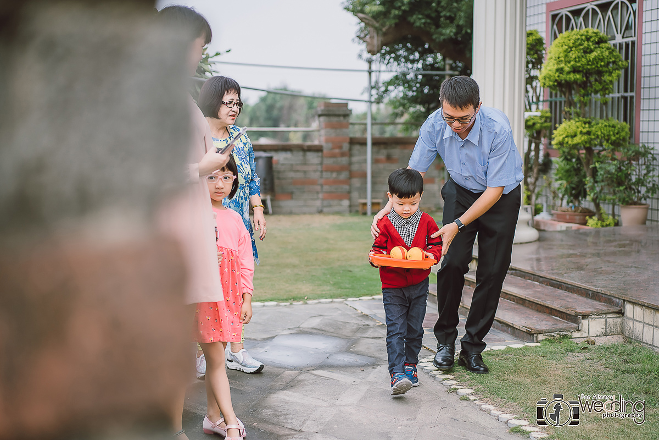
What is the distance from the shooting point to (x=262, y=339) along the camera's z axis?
3846 millimetres

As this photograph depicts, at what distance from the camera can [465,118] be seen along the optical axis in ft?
9.55

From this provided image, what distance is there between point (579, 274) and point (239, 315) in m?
3.03

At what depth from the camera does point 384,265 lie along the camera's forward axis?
2875mm

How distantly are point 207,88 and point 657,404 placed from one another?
2.58m

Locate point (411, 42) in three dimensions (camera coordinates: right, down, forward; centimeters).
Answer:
(167, -363, 1189)

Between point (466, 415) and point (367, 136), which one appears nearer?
point (466, 415)

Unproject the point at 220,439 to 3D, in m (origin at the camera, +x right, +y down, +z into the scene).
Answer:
(-0.45, 0.91, 2.41)

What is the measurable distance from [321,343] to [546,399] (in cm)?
147

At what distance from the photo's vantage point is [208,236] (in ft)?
5.80

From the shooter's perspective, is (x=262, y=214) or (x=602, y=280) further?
(x=602, y=280)

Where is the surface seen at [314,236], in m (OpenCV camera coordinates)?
(-0.23, 0.25, 8.80)

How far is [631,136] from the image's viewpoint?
759 cm

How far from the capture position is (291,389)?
9.66ft

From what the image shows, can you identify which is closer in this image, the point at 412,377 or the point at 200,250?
the point at 200,250

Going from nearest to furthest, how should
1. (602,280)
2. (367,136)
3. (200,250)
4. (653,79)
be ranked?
(200,250), (602,280), (653,79), (367,136)

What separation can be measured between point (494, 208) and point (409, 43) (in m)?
9.43

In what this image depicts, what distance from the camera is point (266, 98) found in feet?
120

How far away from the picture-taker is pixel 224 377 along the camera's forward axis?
7.47 ft

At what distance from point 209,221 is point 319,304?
122 inches

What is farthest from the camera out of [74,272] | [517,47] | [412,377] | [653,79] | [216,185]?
[653,79]

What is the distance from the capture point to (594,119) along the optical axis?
7.67 metres

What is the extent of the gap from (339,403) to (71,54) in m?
2.59
